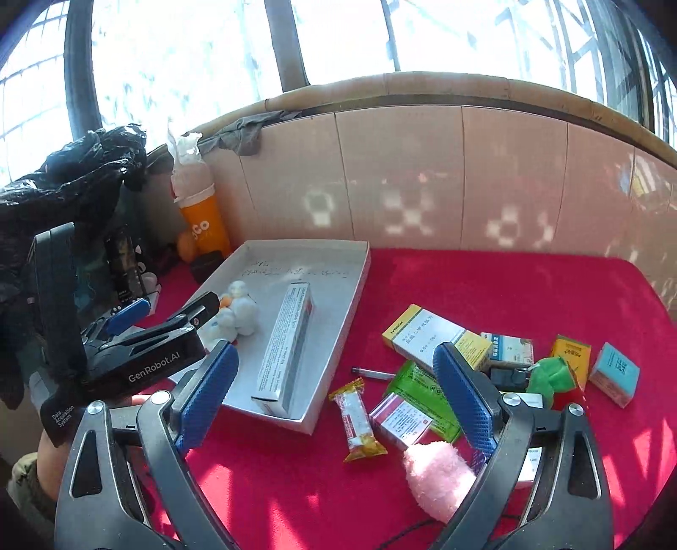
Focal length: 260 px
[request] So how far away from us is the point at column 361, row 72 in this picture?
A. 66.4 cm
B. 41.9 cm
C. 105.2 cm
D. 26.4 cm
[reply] B
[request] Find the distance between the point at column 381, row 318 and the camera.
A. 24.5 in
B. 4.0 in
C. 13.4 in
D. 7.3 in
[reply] C
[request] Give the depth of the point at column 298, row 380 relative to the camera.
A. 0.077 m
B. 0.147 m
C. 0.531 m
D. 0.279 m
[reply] D
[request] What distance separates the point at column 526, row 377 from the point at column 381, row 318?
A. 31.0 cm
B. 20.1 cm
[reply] B
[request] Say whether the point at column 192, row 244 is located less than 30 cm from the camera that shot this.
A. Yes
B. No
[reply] B
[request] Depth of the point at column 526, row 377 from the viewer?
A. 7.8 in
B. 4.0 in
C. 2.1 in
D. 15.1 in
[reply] A
